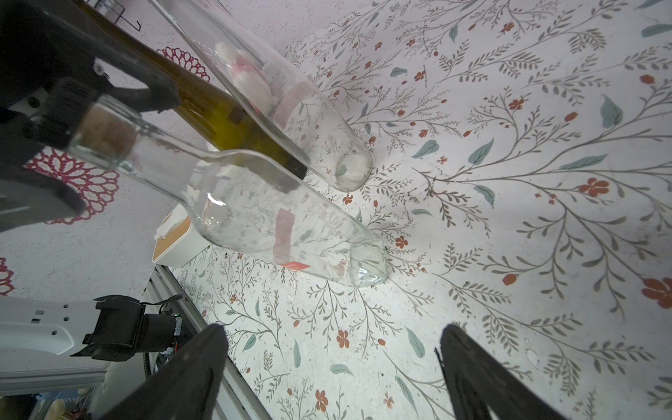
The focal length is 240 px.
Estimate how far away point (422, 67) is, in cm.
35.9
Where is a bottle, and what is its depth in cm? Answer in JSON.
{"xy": [211, 110], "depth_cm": 31.7}
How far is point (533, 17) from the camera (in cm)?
27.9
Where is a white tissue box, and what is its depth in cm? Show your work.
Pixel: (176, 248)
Edges: (167, 234), (188, 261)
Span in pixels = sqrt((188 - 167)^2 + (261 - 234)^2) = 34 px
Real span: about 7.8 cm
Distance = focal length * real span / span in pixels = 240 * 7.8 / 34 = 55.1 cm
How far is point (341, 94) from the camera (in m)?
0.464
